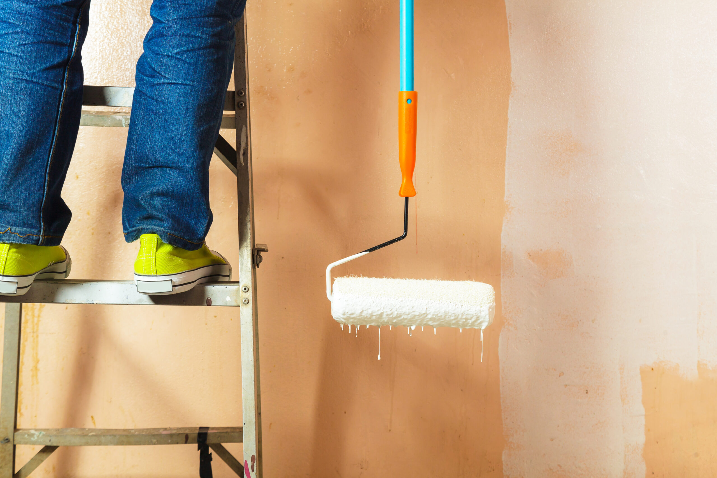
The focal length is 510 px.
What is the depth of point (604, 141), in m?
1.219
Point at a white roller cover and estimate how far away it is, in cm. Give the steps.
Pixel: (413, 302)
Opposite edges: (333, 300), (495, 305)
Span in the image = sqrt((495 - 333)**2 + (305 - 300)**2) = 162 px
Physical span ~ 24.1 cm
Distance from the camera = focal length * physical span / span in the image = 510 * 24.1 / 162 = 75.9 cm
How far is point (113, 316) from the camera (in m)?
1.192
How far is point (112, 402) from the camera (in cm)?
119.7
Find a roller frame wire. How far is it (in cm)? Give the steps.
Pixel: (365, 252)
Opposite edges: (326, 284), (407, 218)
Span in the image = sqrt((407 - 326)**2 + (284 - 218)**2) = 104 px
Physical span ~ 16.1 cm
Distance from the camera = focal length * physical span / span in the image = 510 * 16.1 / 104 = 79.0 cm
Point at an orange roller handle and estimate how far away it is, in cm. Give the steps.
Pixel: (407, 140)
Opposite edges: (406, 196), (408, 91)
Span in the image = sqrt((408 - 406)**2 + (196 - 91)**2) = 105 px
Physical span ~ 16.5 cm
Distance from the camera = focal length * physical span / span in the image = 510 * 16.5 / 105 = 80.1 cm
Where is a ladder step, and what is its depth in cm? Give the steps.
Pixel: (124, 437)
Opposite edges: (16, 437), (242, 435)
Span in the image = sqrt((242 - 16)**2 + (437 - 435)**2) = 226 px
Physical span ~ 43.2 cm
Distance from the camera = focal length * physical span / span in the image = 510 * 43.2 / 226 = 97.5 cm
